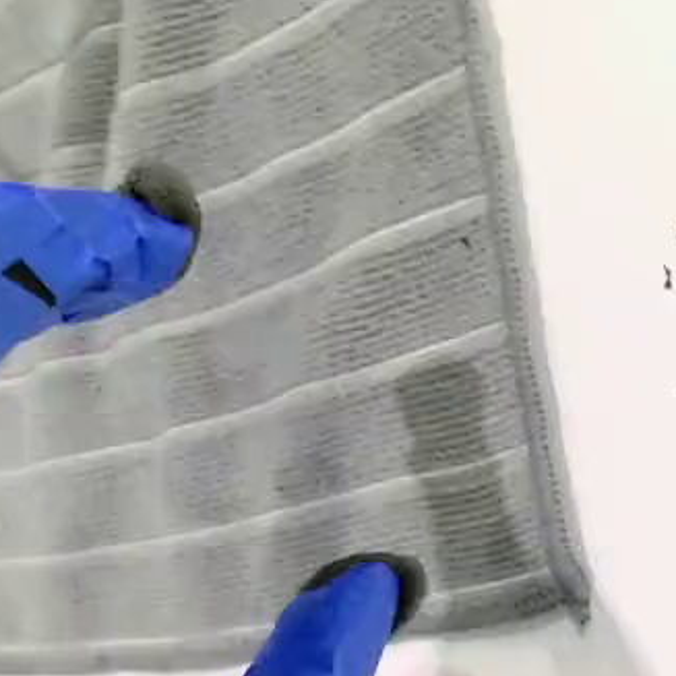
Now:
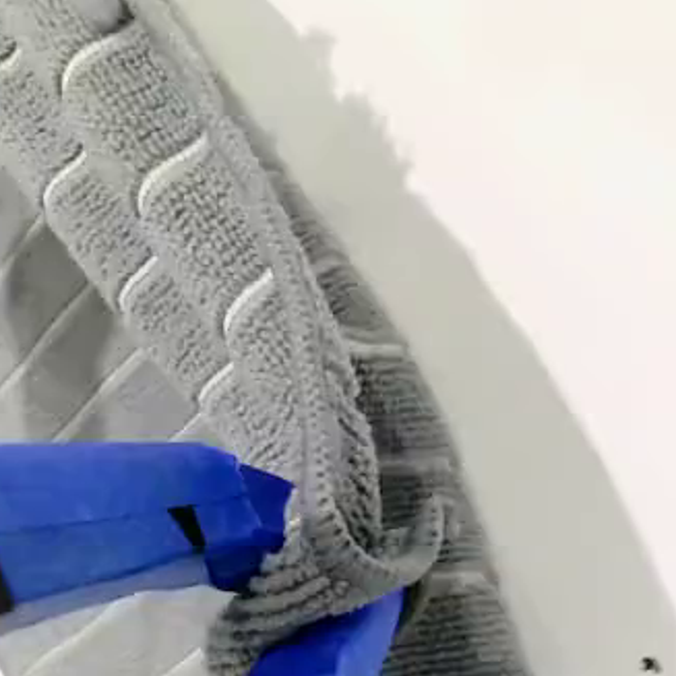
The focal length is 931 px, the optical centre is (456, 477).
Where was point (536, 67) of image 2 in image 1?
out of view
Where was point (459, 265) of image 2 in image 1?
out of view
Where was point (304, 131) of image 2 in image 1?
out of view
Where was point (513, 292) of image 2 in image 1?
out of view
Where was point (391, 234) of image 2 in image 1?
out of view
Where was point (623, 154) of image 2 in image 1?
out of view
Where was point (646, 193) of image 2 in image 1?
out of view
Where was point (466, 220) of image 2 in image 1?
out of view
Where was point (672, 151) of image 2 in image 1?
out of view
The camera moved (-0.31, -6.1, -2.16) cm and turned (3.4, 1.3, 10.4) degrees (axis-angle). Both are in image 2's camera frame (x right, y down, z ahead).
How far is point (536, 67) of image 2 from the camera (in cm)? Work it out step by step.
In image 1: out of view, so can't triangulate
Estimated depth ≈ 18.4 cm
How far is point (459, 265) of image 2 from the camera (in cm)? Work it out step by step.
In image 1: out of view, so can't triangulate
Estimated depth ≈ 19.8 cm
